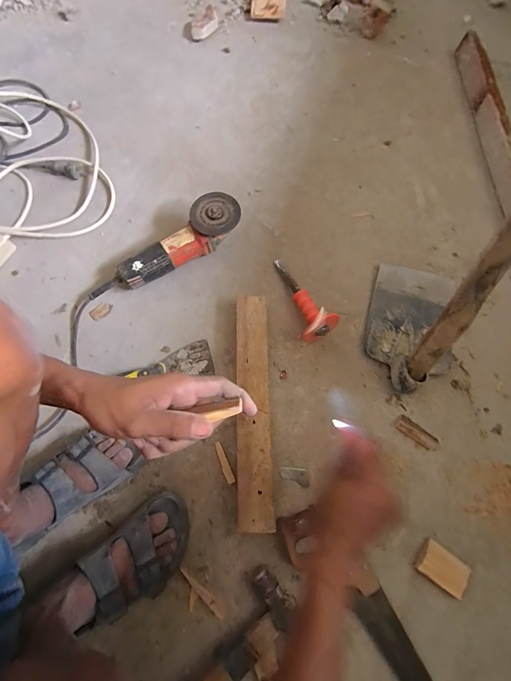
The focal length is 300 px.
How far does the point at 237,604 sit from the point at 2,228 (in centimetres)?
85.1

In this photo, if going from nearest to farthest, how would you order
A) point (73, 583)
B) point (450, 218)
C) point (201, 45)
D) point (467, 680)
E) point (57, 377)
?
point (57, 377), point (73, 583), point (467, 680), point (450, 218), point (201, 45)

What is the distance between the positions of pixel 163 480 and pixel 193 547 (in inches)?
4.57

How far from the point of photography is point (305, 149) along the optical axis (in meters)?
0.749

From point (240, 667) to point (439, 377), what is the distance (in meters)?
0.565

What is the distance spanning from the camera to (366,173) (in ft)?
2.385

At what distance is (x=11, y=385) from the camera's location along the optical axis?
0.639 ft

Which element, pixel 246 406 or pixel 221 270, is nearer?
pixel 246 406

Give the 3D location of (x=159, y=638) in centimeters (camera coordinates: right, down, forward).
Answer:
(-14.7, 45.4, 45.3)

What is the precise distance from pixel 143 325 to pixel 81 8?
103.0 centimetres

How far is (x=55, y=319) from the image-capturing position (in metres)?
0.606

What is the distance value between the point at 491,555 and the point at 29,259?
1030mm

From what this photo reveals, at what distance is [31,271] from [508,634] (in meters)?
1.071

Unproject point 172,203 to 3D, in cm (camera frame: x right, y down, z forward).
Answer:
(-19.4, -32.0, 69.7)

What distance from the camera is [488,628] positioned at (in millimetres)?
465

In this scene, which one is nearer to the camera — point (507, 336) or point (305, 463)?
point (305, 463)

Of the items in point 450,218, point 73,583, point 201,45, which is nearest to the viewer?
point 73,583

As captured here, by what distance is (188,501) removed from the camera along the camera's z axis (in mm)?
509

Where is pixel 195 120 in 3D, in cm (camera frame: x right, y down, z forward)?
(-15.5, -56.8, 76.5)

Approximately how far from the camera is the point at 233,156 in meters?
0.731

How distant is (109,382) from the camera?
0.265 m

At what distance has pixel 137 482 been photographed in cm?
51.4

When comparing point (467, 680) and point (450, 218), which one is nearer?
point (467, 680)
